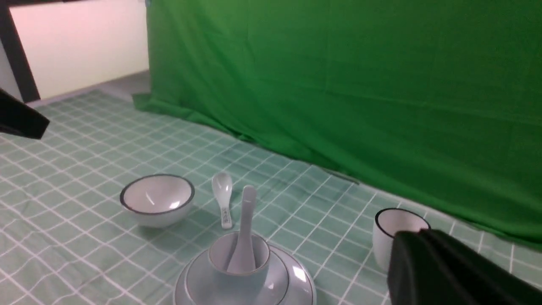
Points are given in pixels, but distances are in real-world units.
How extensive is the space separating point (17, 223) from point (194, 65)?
1.653 feet

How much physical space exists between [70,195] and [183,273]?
30.1 centimetres

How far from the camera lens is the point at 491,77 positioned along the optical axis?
611 millimetres

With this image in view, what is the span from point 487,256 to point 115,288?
0.56m

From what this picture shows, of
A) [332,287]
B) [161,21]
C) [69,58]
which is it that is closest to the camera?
[332,287]

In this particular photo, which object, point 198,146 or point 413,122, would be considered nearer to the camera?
point 413,122

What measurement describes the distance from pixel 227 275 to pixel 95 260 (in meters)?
0.23

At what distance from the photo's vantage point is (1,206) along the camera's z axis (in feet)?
2.08

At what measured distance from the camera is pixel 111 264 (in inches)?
21.41

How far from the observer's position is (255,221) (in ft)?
2.12

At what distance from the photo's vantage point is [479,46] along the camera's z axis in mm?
603

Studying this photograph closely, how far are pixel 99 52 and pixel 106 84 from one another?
3.140 ft

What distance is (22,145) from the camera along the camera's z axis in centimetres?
81.2

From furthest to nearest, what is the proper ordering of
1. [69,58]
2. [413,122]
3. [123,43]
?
[123,43], [69,58], [413,122]

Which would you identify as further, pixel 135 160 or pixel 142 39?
pixel 142 39

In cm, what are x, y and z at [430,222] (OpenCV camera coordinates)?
(26.9, 11.1, 68.5)

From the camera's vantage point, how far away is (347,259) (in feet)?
1.94

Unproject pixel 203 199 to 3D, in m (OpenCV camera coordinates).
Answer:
(-0.136, 0.072, 0.692)

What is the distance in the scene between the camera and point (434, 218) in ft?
2.28

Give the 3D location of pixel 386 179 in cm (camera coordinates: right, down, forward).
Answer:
(21.2, 3.9, 75.6)

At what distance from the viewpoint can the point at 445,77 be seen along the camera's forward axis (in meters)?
0.65

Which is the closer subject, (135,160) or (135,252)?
(135,252)

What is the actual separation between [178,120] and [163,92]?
0.10m
